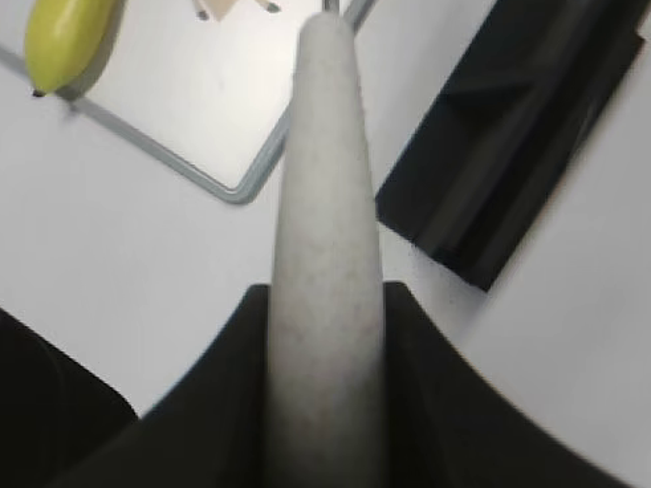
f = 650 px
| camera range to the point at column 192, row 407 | 81 mm |
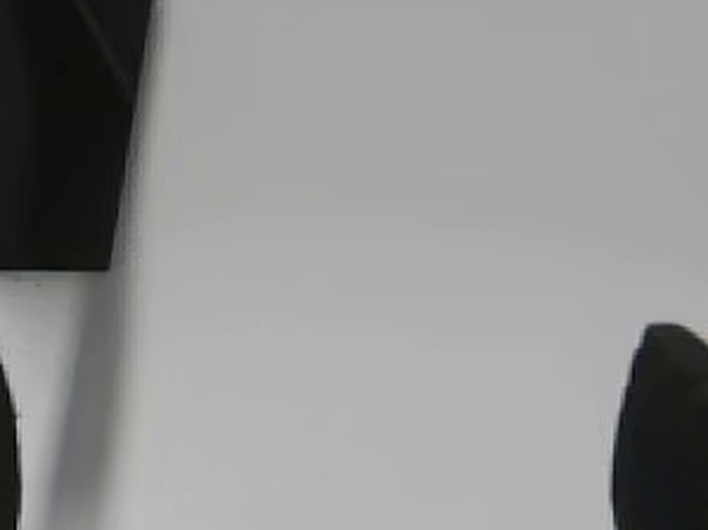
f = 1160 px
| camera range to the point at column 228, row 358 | 390 mm |
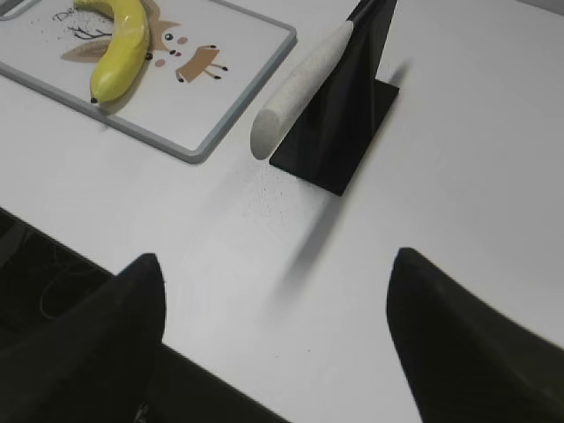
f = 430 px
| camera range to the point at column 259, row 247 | 371 mm |
